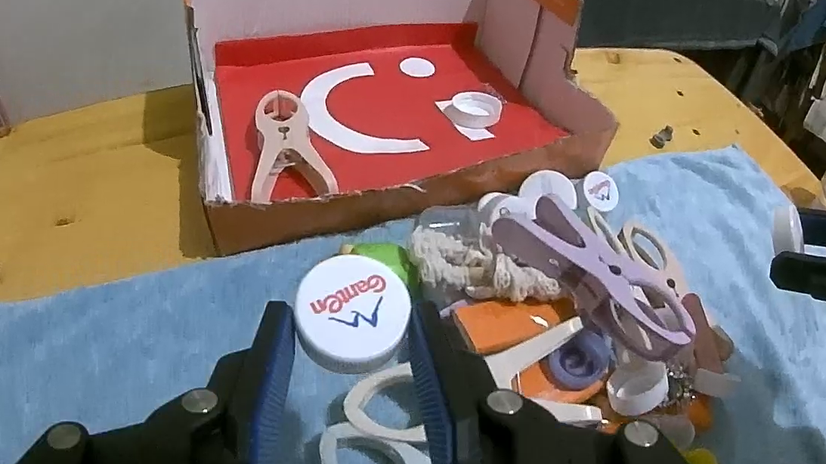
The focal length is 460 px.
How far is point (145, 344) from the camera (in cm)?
21.1
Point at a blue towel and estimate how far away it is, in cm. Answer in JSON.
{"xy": [63, 354], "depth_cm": 20.2}
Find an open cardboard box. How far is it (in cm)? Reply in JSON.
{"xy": [395, 97], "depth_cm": 37.2}
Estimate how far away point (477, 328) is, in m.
0.20
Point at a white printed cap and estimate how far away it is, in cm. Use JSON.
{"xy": [354, 312], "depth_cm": 11.5}
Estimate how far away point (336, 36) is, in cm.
39.9
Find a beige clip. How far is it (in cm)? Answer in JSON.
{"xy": [283, 146], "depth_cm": 28.8}
